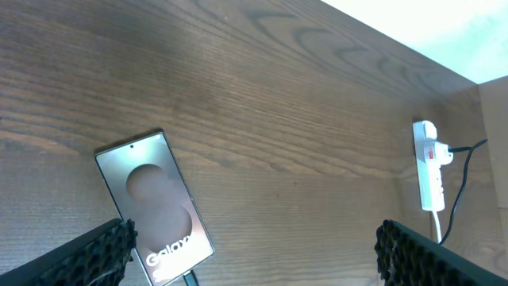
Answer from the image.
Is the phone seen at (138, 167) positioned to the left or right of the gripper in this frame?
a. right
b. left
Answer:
b.
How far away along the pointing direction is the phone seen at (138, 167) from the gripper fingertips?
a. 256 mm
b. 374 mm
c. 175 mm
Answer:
c.
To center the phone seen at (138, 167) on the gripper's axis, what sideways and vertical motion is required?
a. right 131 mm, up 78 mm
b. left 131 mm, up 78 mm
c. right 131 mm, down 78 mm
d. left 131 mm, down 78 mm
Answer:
d.
